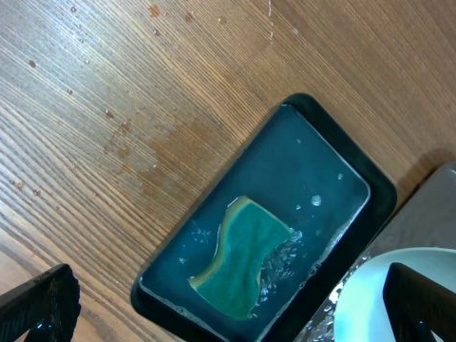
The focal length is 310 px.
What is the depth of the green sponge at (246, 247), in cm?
35.5
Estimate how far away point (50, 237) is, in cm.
29.8
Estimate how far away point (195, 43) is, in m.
0.31
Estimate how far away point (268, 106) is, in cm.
34.0
